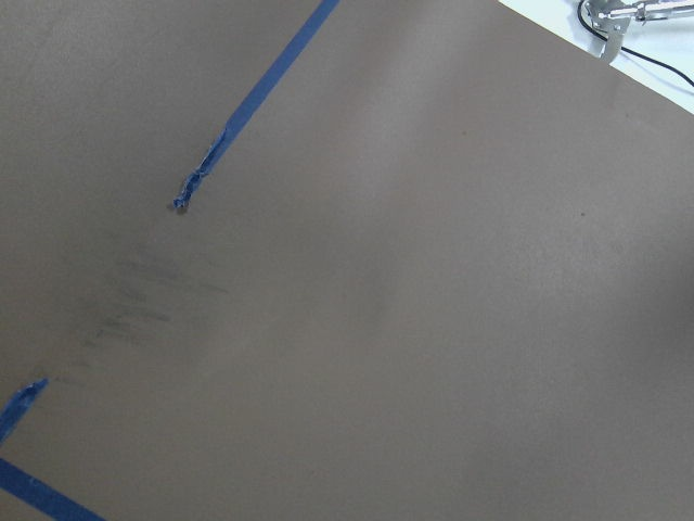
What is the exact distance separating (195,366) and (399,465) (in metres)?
0.113

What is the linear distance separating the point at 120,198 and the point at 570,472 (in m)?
0.280

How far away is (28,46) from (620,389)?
393 millimetres

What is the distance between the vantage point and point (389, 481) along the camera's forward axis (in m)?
0.250

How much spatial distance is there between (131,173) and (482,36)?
9.80 inches

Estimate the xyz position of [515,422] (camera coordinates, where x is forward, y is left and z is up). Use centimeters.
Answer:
(27.0, -9.0, -8.5)

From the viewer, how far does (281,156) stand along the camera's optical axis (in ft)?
0.969

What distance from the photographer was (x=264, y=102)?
305mm

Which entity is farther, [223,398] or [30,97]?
[30,97]

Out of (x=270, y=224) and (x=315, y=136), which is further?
(x=315, y=136)

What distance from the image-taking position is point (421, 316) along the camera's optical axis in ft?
0.917

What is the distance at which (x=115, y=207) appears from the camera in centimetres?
26.9

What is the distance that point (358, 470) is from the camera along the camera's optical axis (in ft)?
0.818

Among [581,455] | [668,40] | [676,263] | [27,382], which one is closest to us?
[27,382]

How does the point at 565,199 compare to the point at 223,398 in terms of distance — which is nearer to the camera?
the point at 223,398

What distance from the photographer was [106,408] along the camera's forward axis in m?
0.239

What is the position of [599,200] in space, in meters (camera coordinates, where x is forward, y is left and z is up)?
(0.324, -0.162, 0.041)

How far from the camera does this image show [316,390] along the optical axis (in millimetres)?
258

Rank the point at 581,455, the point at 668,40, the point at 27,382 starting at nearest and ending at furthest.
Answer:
the point at 27,382
the point at 581,455
the point at 668,40

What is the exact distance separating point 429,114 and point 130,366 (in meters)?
0.228

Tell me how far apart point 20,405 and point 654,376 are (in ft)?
1.100

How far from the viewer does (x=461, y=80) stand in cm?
33.5

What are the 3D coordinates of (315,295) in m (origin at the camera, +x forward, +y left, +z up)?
(0.273, 0.018, -0.017)
